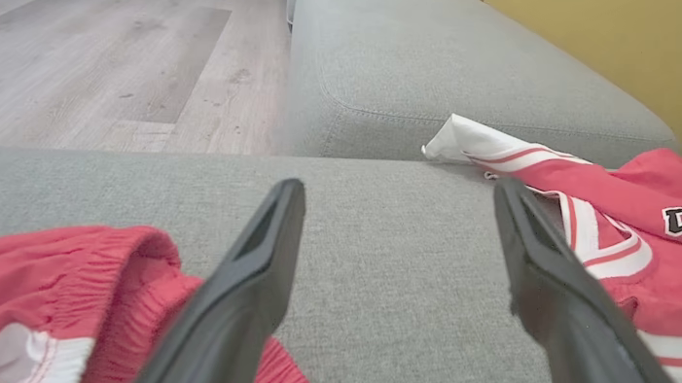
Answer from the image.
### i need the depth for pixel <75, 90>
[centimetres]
125 centimetres

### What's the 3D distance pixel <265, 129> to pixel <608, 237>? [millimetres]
1000 millimetres

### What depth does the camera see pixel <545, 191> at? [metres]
0.33 metres

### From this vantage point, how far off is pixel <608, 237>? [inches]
11 inches

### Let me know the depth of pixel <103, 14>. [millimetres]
1841 millimetres

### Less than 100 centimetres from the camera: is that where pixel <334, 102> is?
yes

